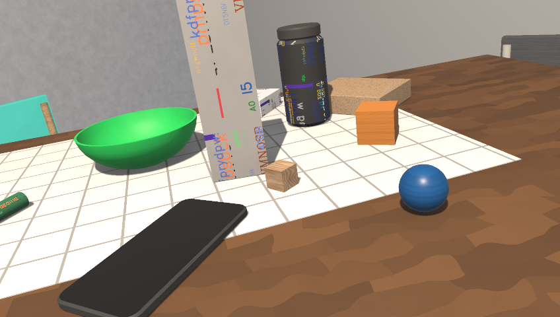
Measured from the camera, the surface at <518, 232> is 0.322 m away.
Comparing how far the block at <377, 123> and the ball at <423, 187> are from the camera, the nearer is the ball.
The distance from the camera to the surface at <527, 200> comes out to 0.362 m.
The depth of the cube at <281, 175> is 0.427 m.
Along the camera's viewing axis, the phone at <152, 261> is 0.335 m out.
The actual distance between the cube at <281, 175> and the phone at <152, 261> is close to 0.149 m.
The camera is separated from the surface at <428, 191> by 0.343 m.
